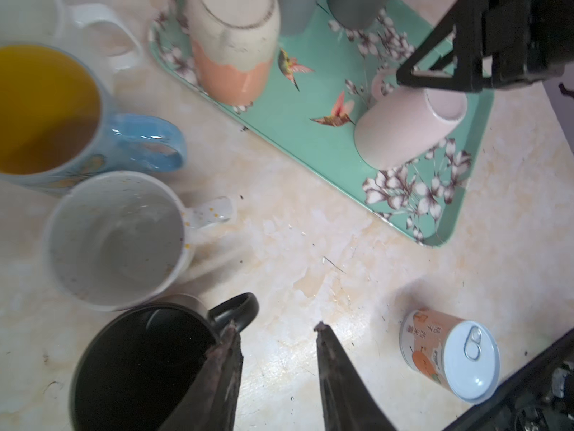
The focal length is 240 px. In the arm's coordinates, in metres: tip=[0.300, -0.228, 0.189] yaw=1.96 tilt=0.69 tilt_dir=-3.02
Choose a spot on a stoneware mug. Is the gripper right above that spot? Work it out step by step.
Stoneware mug: pixel (160, 333)
Going straight down, the gripper lands at: (245, 299)
Error right in the image ≈ -0.077 m
Error up in the image ≈ -0.037 m
Image right, in the arm's axes = (cos(yaw), sin(yaw)) = (cos(1.96), sin(1.96)) = (-0.379, 0.925)
Image up, in the arm's axes = (-sin(yaw), cos(yaw)) = (-0.925, -0.379)
Move = error right * image right + error up * image up = -0.077 * (-0.379, 0.925) + (-0.037) * (-0.925, -0.379) = (0.063, -0.057) m
Goal = tip + move = (0.300, -0.228) + (0.063, -0.057) = (0.363, -0.285) m
Length of the move = sqrt(0.063^2 + (-0.057)^2) = 0.085 m
Lined up (within 0.02 m)? 0.085 >= 0.02, so no
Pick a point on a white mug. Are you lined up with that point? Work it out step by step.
White mug: pixel (120, 229)
Going straight down, the gripper lands at: (245, 299)
Error right in the image ≈ -0.123 m
Error up in the image ≈ 0.059 m
Image right, in the arm's axes = (cos(yaw), sin(yaw)) = (cos(1.96), sin(1.96)) = (-0.379, 0.925)
Image up, in the arm's axes = (-sin(yaw), cos(yaw)) = (-0.925, -0.379)
Move = error right * image right + error up * image up = -0.123 * (-0.379, 0.925) + 0.059 * (-0.925, -0.379) = (-0.008, -0.136) m
Goal = tip + move = (0.300, -0.228) + (-0.008, -0.136) = (0.292, -0.364) m
Length of the move = sqrt((-0.008)^2 + (-0.136)^2) = 0.136 m
Lined up (within 0.02 m)? 0.136 >= 0.02, so no
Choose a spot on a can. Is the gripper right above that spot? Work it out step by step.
Can: pixel (450, 349)
Going straight down, the gripper lands at: (245, 299)
Error right in the image ≈ 0.213 m
Error up in the image ≈ -0.058 m
Image right, in the arm's axes = (cos(yaw), sin(yaw)) = (cos(1.96), sin(1.96)) = (-0.379, 0.925)
Image up, in the arm's axes = (-sin(yaw), cos(yaw)) = (-0.925, -0.379)
Move = error right * image right + error up * image up = 0.213 * (-0.379, 0.925) + (-0.058) * (-0.925, -0.379) = (-0.027, 0.219) m
Goal = tip + move = (0.300, -0.228) + (-0.027, 0.219) = (0.273, -0.009) m
Length of the move = sqrt((-0.027)^2 + 0.219^2) = 0.221 m
Lined up (within 0.02 m)? 0.221 >= 0.02, so no
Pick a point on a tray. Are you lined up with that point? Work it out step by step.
Tray: pixel (414, 195)
Going straight down, the gripper lands at: (245, 299)
Error right in the image ≈ 0.240 m
Error up in the image ≈ 0.109 m
Image right, in the arm's axes = (cos(yaw), sin(yaw)) = (cos(1.96), sin(1.96)) = (-0.379, 0.925)
Image up, in the arm's axes = (-sin(yaw), cos(yaw)) = (-0.925, -0.379)
Move = error right * image right + error up * image up = 0.240 * (-0.379, 0.925) + 0.109 * (-0.925, -0.379) = (-0.192, 0.181) m
Goal = tip + move = (0.300, -0.228) + (-0.192, 0.181) = (0.108, -0.047) m
Length of the move = sqrt((-0.192)^2 + 0.181^2) = 0.264 m
Lined up (within 0.02 m)? 0.264 >= 0.02, so no
